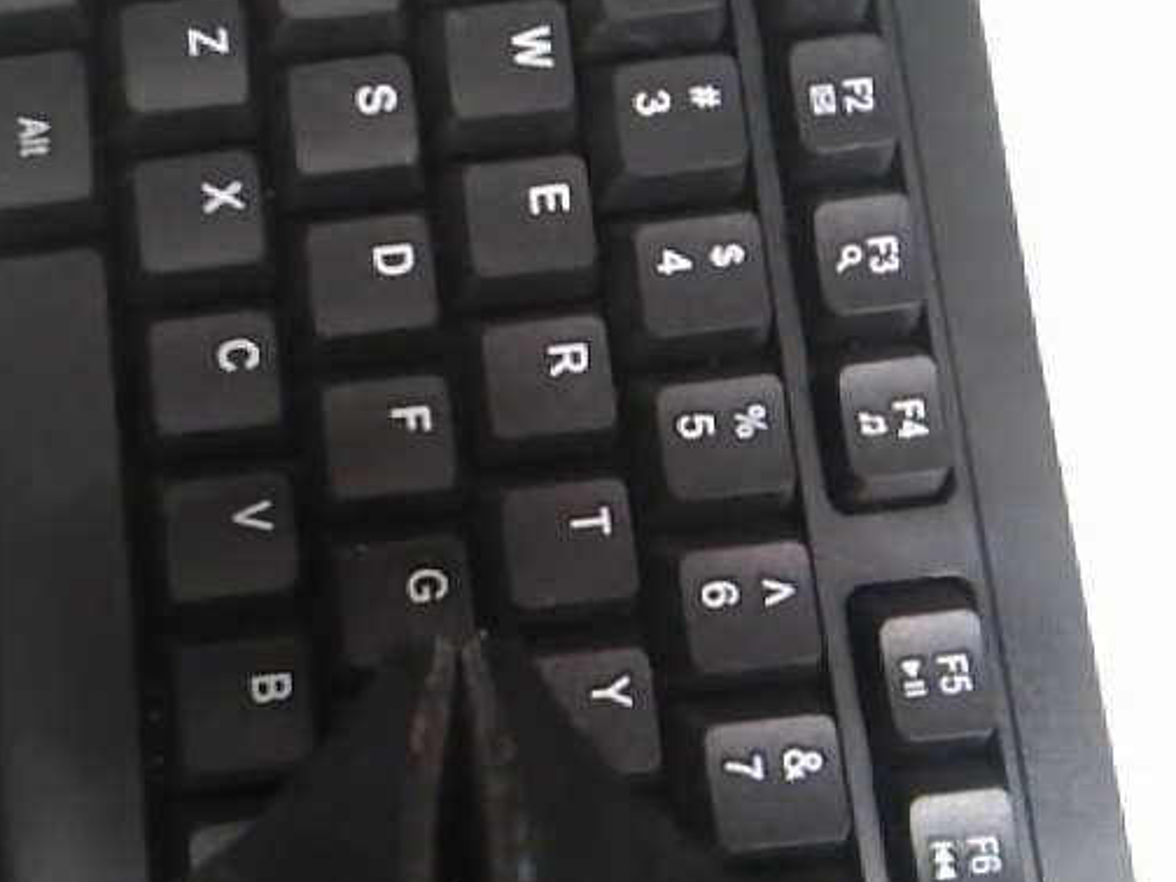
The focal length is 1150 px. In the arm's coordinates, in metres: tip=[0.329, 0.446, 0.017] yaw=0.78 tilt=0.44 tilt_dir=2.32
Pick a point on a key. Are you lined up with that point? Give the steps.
Key: at (26, 176)
Where the gripper would land: (455, 771)
Gap right in the image ≈ -0.050 m
Gap up in the image ≈ 0.065 m
Image right, in the arm's axes = (cos(yaw), sin(yaw)) = (cos(0.78), sin(0.78)) = (0.711, 0.703)
Image up, in the arm's axes = (-sin(yaw), cos(yaw)) = (-0.703, 0.711)
Move = gap right × image right + gap up × image up = -0.050 × (0.711, 0.703) + 0.065 × (-0.703, 0.711) = (-0.081, 0.011) m
Goal = tip + move = (0.329, 0.446) + (-0.081, 0.011) = (0.248, 0.457) m
Distance to move = √((-0.081)² + 0.011²) = 0.082 m
Lined up (within 0.02 m)? 0.082 ≥ 0.02, so no
